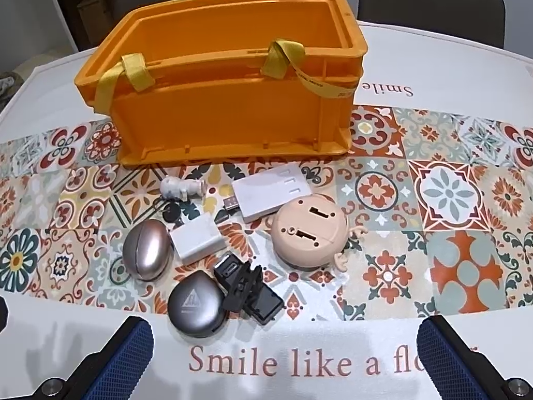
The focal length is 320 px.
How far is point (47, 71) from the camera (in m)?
0.561
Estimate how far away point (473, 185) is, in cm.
34.7
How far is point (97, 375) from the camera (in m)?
0.073
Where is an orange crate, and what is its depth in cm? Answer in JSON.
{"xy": [228, 115], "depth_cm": 31.9}
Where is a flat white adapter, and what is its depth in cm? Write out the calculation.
Location: (272, 193)
Edge pixels: (237, 203), (304, 177)
Size in pixels = √((304 − 237)² + (203 − 177)²) = 72 px
Physical size ≈ 7.6 cm
Depth = focal length × physical size / size in pixels = 320 × 7.6 / 72 = 33.8 cm
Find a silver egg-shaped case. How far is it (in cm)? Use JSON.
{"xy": [147, 250], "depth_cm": 28.8}
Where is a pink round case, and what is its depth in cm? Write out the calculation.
Location: (309, 232)
Edge pixels: (272, 243), (346, 222)
Size in pixels = √((346 − 272)² + (243 − 222)²) = 77 px
Physical size ≈ 7.0 cm
Depth = focal length × physical size / size in pixels = 320 × 7.0 / 77 = 29.1 cm
